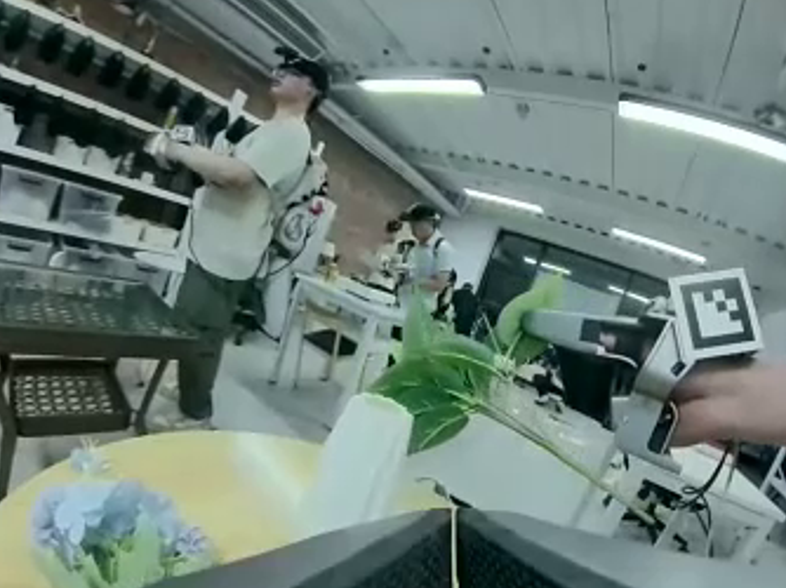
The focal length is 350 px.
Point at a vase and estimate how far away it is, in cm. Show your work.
Pixel: (356, 455)
Endpoints: (320, 459), (396, 490)
Size in the image = √((396 - 320)² + (490 - 459)²) = 82 px
Real size ≈ 5.9 cm
Depth = focal length · real size / size in the image = 350 · 5.9 / 82 = 25.2 cm
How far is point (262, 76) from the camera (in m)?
2.827
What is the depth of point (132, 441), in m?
0.352
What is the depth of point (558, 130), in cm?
305.4
